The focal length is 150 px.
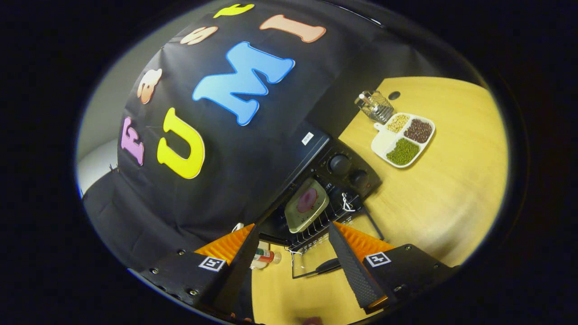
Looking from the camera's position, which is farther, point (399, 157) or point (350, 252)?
point (399, 157)

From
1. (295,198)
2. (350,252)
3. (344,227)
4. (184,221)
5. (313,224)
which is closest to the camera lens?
(350,252)

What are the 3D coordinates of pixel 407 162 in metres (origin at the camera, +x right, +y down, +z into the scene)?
(0.248, -0.008, 0.231)

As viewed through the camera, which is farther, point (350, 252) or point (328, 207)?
point (328, 207)

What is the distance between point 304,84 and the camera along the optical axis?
1.439ft

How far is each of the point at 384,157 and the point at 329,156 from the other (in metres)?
0.177

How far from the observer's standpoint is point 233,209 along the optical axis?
2.277ft

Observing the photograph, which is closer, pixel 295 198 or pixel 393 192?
pixel 393 192

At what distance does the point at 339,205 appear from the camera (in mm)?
285

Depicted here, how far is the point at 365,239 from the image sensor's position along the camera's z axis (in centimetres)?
9.5

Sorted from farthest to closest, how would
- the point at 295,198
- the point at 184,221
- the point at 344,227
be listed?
1. the point at 184,221
2. the point at 295,198
3. the point at 344,227

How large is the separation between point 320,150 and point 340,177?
0.074 m

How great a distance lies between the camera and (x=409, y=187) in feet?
0.706

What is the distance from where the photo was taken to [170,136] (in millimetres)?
485

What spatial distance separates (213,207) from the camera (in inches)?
26.85

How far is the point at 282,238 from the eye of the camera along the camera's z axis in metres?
0.340

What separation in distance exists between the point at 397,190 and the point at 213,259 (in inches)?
12.78

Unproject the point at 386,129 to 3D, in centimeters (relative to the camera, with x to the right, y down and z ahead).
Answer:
(26.6, -11.5, 32.3)

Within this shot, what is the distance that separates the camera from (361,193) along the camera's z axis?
0.288 meters

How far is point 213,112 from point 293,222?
20.28 inches

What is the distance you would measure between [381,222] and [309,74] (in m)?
0.550

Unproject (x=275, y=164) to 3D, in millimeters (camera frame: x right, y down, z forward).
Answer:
(-62, -5, 586)

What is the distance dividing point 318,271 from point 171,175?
2.648 feet
